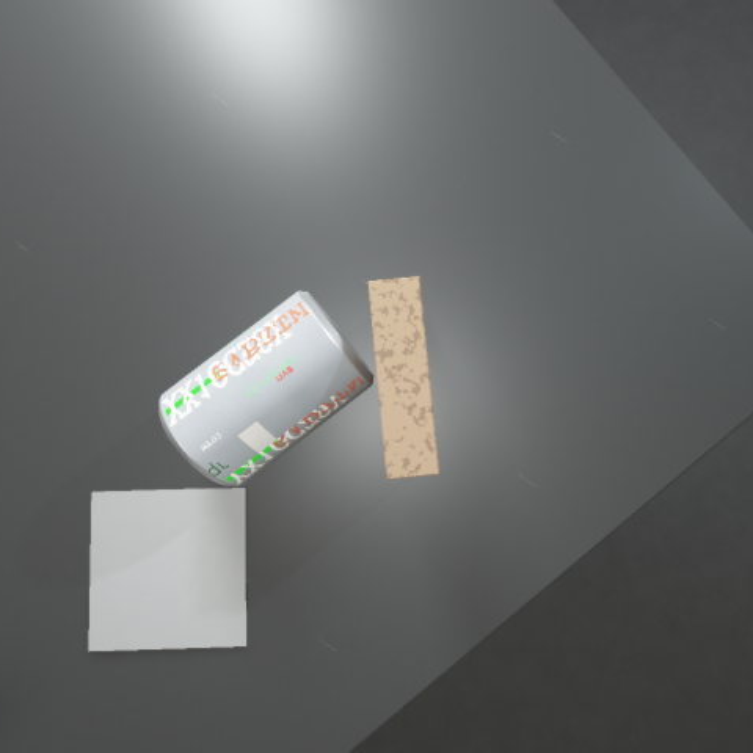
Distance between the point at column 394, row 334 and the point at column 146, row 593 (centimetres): 24.9
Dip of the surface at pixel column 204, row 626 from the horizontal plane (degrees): 0
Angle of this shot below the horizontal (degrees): 83
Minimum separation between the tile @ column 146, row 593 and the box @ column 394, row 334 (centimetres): 10.3
